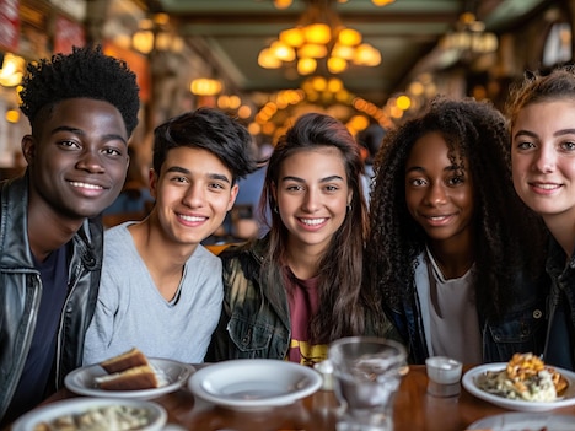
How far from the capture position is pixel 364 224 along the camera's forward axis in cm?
253

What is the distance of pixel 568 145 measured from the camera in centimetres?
190

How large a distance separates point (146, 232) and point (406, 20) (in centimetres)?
1049

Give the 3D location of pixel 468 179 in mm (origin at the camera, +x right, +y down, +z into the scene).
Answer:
(687, -135, 2346)

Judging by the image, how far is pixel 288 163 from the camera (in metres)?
2.37

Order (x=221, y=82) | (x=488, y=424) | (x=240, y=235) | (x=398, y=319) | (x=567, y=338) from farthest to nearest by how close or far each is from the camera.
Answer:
1. (x=221, y=82)
2. (x=240, y=235)
3. (x=398, y=319)
4. (x=567, y=338)
5. (x=488, y=424)

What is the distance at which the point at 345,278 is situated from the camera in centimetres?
237

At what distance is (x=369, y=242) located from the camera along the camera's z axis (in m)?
2.54

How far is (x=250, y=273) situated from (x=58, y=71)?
3.14ft

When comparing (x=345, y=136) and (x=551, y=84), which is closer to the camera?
(x=551, y=84)

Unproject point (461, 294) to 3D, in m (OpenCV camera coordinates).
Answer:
(0.67, 0.30, 2.39)

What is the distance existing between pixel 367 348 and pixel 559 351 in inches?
42.4

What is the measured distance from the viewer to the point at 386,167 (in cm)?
255

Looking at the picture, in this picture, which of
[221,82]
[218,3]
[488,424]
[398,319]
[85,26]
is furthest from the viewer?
[221,82]

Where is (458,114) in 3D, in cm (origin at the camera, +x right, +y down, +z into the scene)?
(67, -39, 241)

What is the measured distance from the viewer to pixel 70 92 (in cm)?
189

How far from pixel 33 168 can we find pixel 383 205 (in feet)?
4.27

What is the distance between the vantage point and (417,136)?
2.46 meters

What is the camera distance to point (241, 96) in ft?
78.1

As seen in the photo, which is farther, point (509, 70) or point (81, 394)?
point (509, 70)

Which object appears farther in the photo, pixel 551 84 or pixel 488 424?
pixel 551 84

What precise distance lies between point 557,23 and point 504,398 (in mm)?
11211

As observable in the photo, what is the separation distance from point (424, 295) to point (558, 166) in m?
0.75
